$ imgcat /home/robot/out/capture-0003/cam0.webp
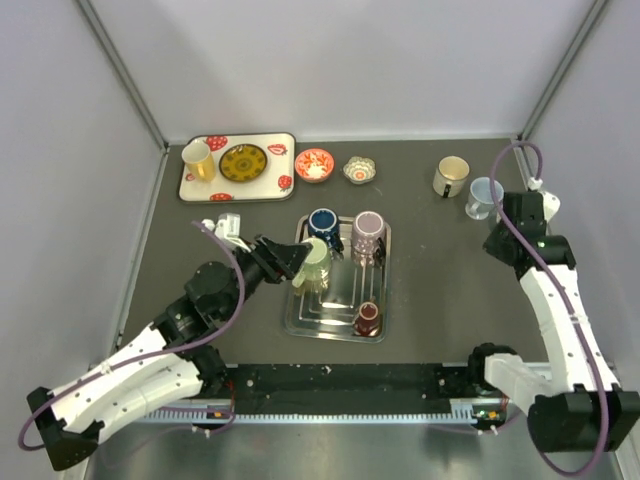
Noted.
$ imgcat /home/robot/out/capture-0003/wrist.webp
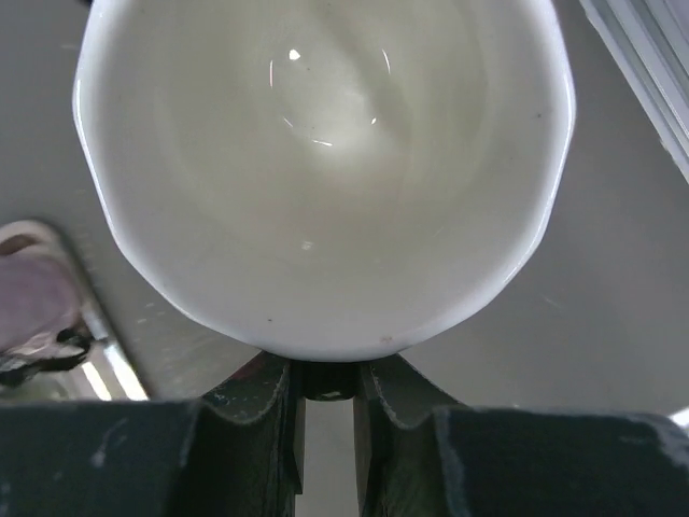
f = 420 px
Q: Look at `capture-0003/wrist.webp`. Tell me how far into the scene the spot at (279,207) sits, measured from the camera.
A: 12.6 cm
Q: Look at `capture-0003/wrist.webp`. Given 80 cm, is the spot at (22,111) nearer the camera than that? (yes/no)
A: yes
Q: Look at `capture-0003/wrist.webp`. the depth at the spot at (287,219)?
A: 12.4 cm
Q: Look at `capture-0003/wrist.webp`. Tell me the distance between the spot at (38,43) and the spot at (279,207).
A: 33.0 cm
